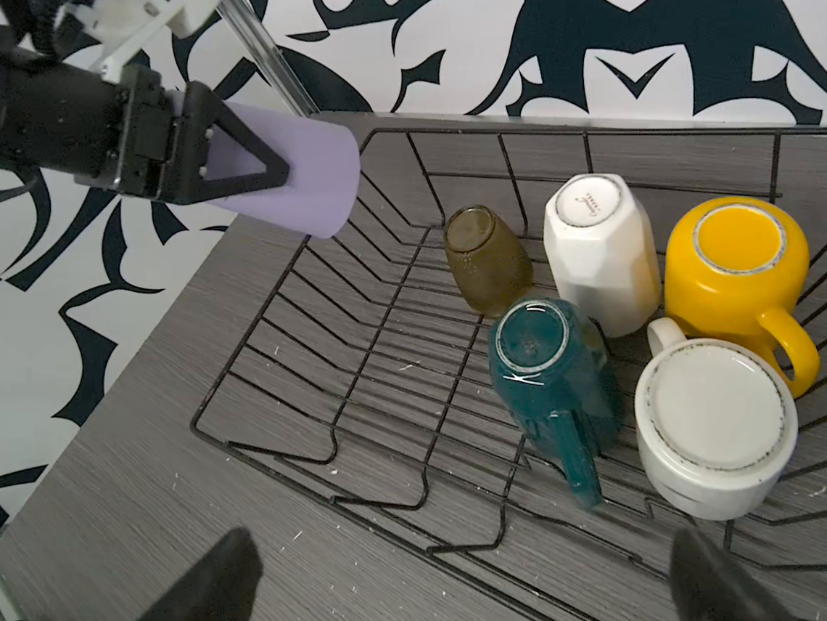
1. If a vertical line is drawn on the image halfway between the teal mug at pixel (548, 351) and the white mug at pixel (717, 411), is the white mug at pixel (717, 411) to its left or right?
right
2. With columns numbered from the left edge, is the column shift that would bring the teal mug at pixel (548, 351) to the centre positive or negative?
negative
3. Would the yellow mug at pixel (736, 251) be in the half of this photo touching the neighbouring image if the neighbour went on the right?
yes
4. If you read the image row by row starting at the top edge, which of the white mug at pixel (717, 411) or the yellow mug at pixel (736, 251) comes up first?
the yellow mug
